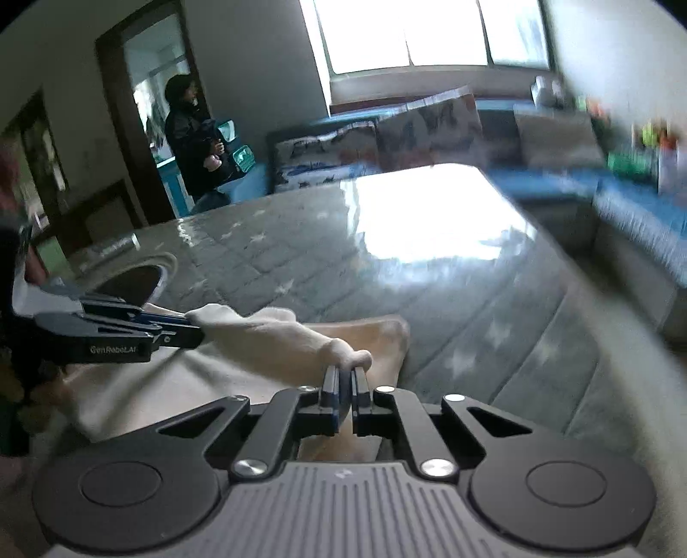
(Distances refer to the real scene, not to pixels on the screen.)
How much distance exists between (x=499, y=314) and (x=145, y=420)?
278mm

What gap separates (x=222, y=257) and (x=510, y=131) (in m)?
1.883

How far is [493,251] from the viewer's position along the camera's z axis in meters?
0.318

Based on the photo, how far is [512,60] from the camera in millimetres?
1830

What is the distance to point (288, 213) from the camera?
512 mm

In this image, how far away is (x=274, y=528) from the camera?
4.0 cm

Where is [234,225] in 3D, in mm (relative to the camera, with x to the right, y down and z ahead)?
(-196, -131, 527)

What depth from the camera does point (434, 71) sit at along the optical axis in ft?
6.308

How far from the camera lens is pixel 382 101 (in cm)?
185.5

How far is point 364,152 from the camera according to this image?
5.376ft

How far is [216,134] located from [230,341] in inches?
58.04

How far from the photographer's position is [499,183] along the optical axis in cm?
135.1

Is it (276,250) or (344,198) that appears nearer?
(276,250)

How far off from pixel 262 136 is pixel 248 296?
187.4cm

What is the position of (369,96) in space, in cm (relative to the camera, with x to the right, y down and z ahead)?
(17.9, -156.4, 208.0)

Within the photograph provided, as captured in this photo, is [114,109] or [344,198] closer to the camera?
[344,198]

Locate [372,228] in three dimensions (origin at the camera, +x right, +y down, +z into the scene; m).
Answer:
(0.035, -0.093, 0.408)

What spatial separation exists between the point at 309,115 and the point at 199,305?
1.826 meters

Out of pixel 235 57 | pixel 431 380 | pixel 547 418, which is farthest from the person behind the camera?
pixel 235 57

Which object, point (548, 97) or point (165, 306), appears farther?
point (548, 97)

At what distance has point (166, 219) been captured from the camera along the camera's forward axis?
7.552 feet

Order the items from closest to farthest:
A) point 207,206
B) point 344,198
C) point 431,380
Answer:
point 431,380 → point 344,198 → point 207,206

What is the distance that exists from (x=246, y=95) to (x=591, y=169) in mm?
2148
